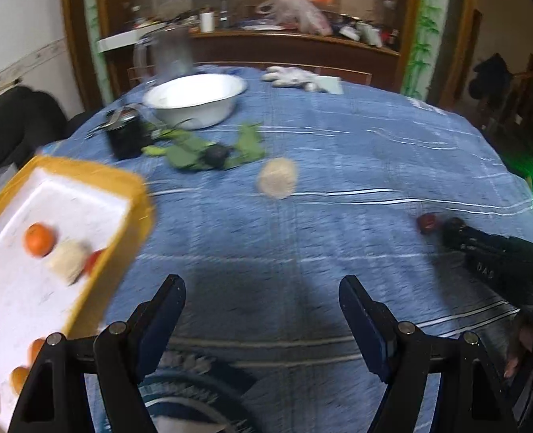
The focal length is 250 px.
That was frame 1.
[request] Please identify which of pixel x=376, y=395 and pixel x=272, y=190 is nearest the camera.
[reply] pixel x=376, y=395
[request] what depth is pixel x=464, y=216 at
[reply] 24.2 cm
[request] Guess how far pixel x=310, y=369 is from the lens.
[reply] 14.2 cm
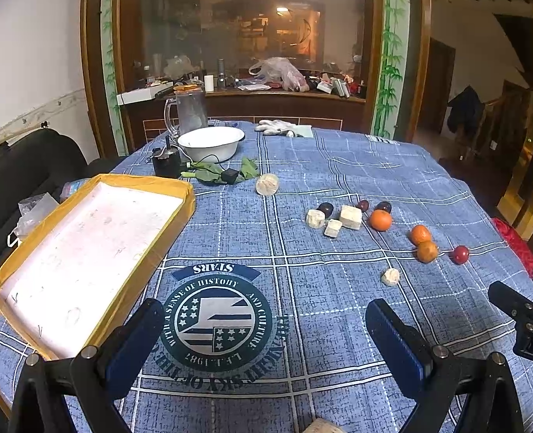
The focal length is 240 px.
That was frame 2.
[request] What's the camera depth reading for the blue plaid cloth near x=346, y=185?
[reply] 45.2 cm
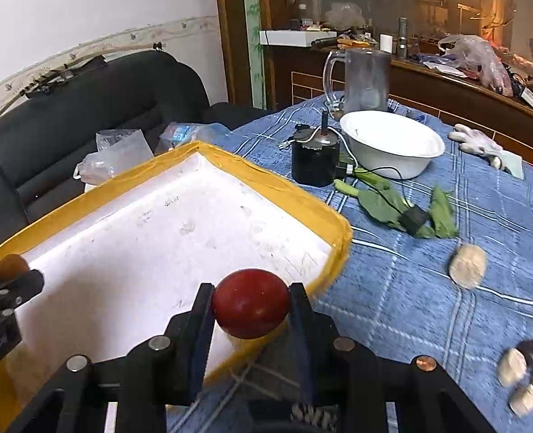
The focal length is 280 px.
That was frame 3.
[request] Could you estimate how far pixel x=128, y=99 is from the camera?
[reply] 87.6 cm
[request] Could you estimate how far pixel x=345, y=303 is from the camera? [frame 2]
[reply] 24.3 cm
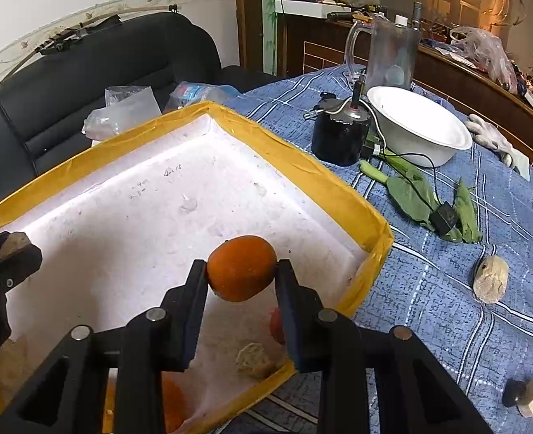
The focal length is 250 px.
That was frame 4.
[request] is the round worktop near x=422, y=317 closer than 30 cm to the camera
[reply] yes
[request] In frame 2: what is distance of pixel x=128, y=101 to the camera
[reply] 93.7 cm
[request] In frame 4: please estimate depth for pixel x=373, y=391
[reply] 13.0 cm
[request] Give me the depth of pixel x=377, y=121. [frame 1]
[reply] 38.1 cm
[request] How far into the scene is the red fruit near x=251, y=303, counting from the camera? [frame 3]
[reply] 9.6 cm
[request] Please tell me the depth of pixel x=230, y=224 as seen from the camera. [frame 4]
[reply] 19.8 cm
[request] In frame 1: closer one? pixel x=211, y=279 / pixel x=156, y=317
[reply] pixel x=156, y=317
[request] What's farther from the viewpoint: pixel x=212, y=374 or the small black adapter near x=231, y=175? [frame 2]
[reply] the small black adapter near x=231, y=175
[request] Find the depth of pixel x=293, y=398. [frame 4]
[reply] 12.4 cm
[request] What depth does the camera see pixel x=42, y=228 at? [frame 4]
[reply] 17.3 cm
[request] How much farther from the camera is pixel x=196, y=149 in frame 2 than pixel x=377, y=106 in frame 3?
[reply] 6.2 cm
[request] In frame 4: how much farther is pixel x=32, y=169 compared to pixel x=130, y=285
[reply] 38.0 cm
